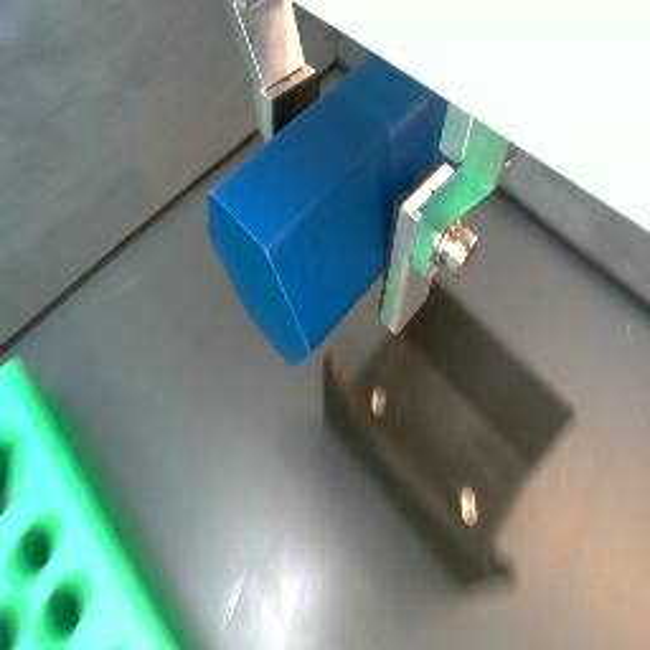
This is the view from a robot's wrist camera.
Work out how far point x=440, y=311 is from the camera's viewpoint. Give it in centimeters. Digits only. -> 28.2
What's the camera-distance offset of point x=115, y=34 beyond point x=597, y=440 (centimeters)? Digits only. -> 4.7
distance from camera to point x=300, y=283 (centimeters)? Digits only. -> 11.8
